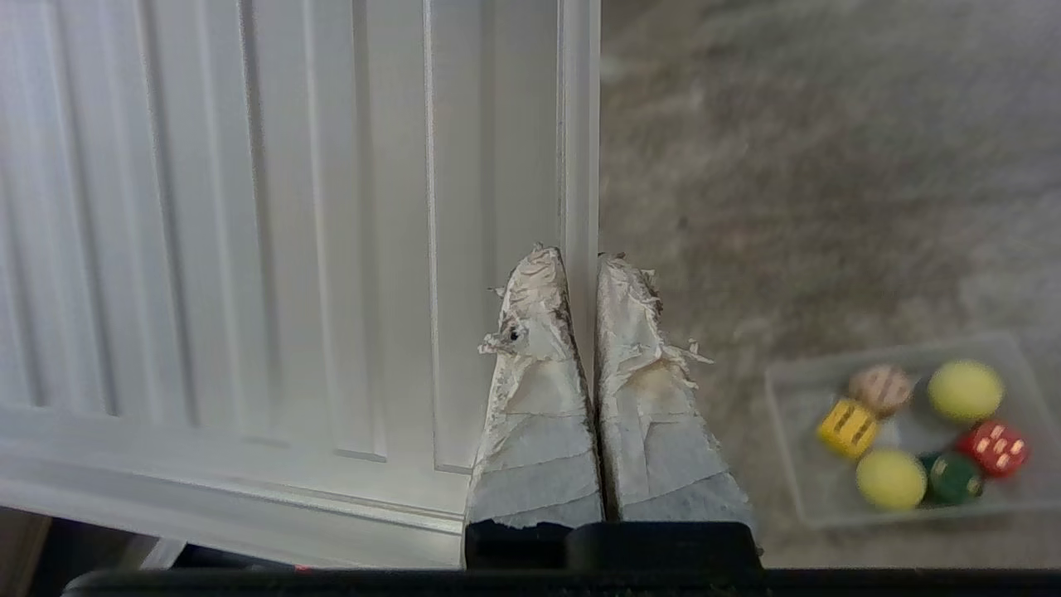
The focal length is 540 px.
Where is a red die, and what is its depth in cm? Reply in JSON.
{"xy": [992, 448], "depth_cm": 58.7}
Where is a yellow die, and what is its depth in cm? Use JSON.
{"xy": [846, 429], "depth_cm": 61.8}
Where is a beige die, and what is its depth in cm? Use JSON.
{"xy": [880, 388], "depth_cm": 62.6}
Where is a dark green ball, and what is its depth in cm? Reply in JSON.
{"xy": [953, 478], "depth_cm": 58.4}
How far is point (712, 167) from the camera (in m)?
0.838
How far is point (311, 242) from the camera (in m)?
0.201
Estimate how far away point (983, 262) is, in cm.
69.9
